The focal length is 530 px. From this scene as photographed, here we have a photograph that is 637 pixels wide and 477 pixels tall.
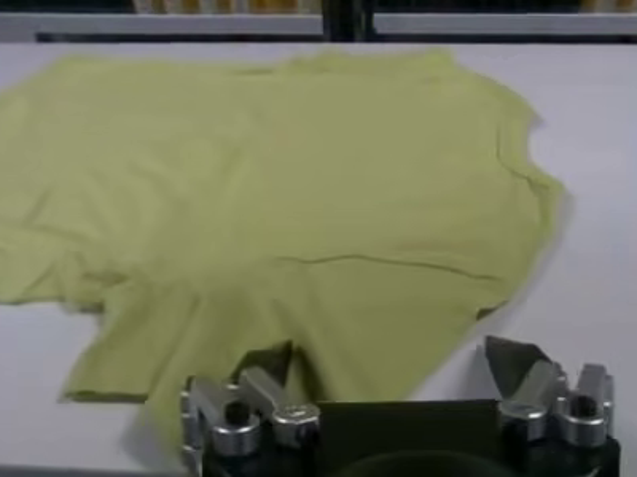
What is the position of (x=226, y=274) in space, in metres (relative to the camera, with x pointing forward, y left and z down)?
(0.286, 0.047, 0.019)

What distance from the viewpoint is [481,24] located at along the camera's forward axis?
3.460ft

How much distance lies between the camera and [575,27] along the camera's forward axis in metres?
1.023

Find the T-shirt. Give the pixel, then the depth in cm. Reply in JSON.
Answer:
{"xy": [265, 197], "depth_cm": 35.8}

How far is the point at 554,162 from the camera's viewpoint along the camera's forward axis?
1.254 feet

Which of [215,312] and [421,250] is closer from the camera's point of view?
[215,312]

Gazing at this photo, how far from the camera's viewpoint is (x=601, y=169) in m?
0.371

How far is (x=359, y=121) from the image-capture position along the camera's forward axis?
0.453 metres

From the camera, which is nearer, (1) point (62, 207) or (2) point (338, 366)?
(2) point (338, 366)

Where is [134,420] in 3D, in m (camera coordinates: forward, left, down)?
(0.221, 0.073, 0.073)

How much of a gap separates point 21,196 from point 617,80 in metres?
0.545

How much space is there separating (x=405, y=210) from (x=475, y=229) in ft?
0.151

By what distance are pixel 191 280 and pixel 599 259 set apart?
0.226 m

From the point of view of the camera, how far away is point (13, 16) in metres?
1.242

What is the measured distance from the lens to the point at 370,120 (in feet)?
1.493

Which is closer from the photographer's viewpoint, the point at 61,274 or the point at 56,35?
the point at 61,274

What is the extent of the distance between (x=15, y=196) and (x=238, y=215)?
160 mm

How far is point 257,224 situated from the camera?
1.081ft
